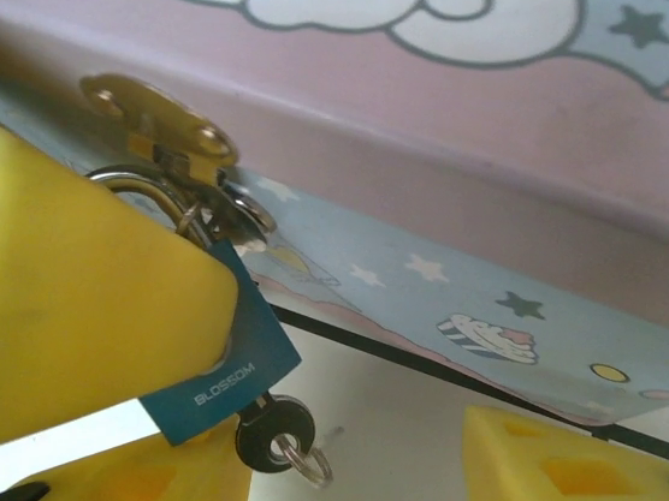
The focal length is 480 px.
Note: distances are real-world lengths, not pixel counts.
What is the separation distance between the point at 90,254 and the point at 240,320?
2.8 centimetres

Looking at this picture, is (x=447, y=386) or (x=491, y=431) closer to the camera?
(x=491, y=431)

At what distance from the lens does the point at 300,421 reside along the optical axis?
8.3 cm

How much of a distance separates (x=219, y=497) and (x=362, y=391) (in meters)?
0.06

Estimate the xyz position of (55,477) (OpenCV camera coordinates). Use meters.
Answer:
(-0.039, 0.032, 0.067)

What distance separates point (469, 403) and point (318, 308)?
0.05 meters

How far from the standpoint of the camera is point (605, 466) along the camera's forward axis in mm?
68

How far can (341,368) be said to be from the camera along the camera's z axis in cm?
12.9

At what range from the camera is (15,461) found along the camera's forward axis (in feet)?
0.44

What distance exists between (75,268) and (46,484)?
35 millimetres

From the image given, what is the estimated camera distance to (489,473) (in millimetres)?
79

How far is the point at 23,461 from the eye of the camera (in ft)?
0.44

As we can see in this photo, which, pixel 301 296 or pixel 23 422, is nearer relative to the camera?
pixel 23 422

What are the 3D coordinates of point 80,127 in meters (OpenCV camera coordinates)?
(-0.039, -0.019, 0.073)

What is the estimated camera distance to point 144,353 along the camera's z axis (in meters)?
0.06

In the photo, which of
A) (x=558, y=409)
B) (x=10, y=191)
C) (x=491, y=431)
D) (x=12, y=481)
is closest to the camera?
(x=10, y=191)

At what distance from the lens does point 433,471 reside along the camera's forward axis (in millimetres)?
117

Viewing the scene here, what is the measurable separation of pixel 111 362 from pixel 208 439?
28 millimetres

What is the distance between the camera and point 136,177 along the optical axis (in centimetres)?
7.2

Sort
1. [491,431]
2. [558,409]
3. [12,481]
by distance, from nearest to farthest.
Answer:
[491,431]
[558,409]
[12,481]

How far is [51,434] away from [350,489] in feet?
0.28

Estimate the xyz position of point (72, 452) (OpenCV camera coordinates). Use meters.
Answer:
(-0.073, 0.056, 0.132)

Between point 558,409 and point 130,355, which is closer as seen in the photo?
point 130,355
